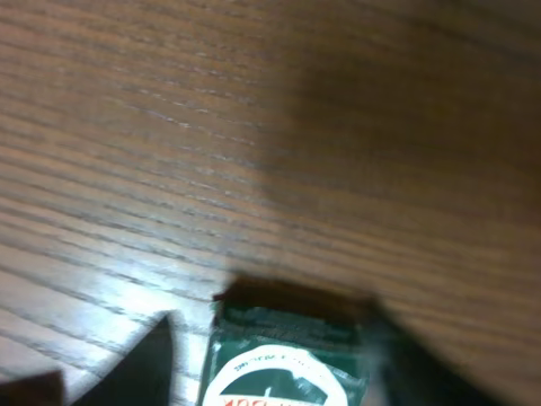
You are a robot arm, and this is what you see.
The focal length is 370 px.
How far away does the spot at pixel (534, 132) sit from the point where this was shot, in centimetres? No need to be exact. 15 centimetres
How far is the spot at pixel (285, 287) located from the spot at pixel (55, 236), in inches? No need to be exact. 4 inches
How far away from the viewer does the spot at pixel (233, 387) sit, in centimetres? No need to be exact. 14 centimetres
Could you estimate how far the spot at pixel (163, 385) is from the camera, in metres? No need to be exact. 0.07 metres
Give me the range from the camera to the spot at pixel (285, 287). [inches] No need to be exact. 6 inches
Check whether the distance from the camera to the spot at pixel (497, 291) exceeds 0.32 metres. no
